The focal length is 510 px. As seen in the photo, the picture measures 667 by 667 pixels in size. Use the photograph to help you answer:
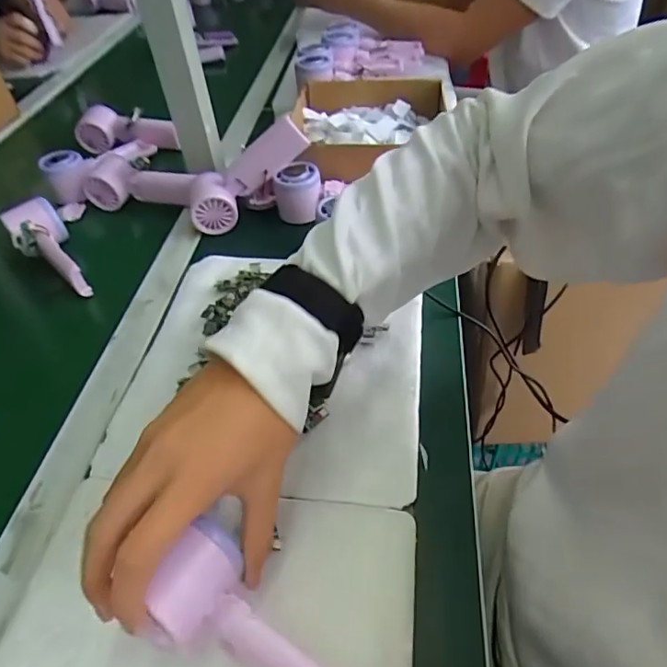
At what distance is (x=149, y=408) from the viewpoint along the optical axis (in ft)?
1.39

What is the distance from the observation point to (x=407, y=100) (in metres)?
0.72

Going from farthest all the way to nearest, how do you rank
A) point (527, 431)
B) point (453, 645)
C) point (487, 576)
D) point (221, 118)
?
point (221, 118) → point (527, 431) → point (453, 645) → point (487, 576)

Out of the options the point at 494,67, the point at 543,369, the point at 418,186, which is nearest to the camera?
the point at 418,186

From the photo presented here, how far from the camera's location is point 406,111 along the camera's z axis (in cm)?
70.9

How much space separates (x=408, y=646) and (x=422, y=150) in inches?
11.96

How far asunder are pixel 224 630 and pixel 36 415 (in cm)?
67.3

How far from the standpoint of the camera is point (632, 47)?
27.4 centimetres

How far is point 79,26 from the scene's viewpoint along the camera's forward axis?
39.86 inches

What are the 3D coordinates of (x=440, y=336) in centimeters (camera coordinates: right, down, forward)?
(10.4, 0.3, 50.1)

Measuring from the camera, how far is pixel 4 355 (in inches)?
30.62

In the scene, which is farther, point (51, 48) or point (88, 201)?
point (51, 48)

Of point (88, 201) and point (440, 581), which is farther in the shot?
point (88, 201)

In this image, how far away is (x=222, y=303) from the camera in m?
0.50

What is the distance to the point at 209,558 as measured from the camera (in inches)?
10.98

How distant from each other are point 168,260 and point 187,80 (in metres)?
0.20

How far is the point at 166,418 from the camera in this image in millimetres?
272

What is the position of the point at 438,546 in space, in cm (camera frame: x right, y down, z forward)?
(11.7, 23.9, 57.3)

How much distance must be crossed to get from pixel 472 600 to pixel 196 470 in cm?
43.9

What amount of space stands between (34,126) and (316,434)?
986 millimetres

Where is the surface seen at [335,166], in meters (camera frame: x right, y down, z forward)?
(0.002, -0.198, 0.610)

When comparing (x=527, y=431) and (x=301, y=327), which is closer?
(x=301, y=327)

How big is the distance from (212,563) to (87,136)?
68.8 cm
